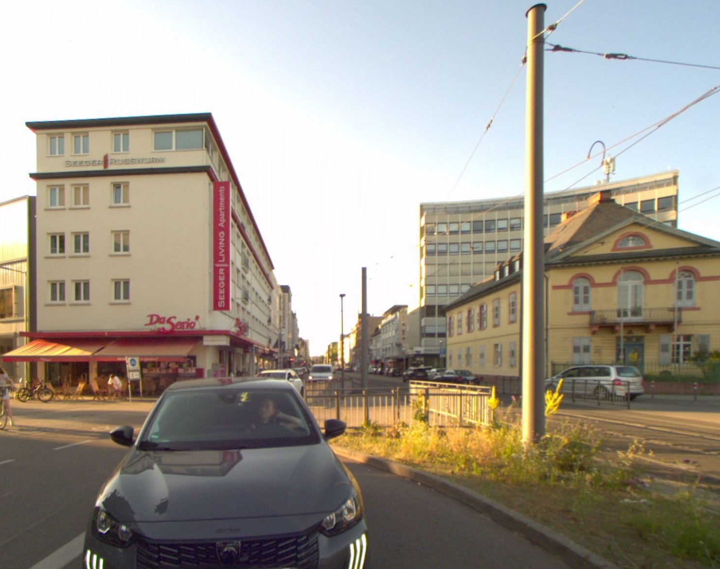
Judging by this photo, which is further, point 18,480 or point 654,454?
point 654,454

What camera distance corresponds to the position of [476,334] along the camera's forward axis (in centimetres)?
4954

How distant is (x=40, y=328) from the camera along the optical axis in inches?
911

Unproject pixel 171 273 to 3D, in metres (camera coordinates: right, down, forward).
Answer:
(-10.95, -0.73, 24.50)

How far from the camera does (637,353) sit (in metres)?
31.0

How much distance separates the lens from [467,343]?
172 feet

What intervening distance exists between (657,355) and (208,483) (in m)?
37.1

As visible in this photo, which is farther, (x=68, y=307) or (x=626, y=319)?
(x=626, y=319)

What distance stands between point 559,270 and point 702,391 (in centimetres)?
1183

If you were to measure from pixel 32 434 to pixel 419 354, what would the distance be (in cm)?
6399

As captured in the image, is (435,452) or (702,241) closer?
(435,452)

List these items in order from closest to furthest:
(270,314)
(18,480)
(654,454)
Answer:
(18,480)
(654,454)
(270,314)

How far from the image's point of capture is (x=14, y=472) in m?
5.92

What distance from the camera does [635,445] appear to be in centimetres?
982

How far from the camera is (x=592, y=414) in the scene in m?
15.8

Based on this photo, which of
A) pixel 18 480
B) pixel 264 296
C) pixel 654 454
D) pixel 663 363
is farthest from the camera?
pixel 264 296

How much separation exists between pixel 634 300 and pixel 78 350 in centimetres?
3567

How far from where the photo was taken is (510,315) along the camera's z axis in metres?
41.9

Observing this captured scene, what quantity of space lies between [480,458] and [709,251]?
33634 millimetres

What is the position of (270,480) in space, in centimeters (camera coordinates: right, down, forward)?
(-59, 127, 269)

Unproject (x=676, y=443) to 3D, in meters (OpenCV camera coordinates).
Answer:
(6.27, 3.32, 9.91)

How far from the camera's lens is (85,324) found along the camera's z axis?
23488 mm

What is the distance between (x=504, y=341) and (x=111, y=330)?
3311 cm
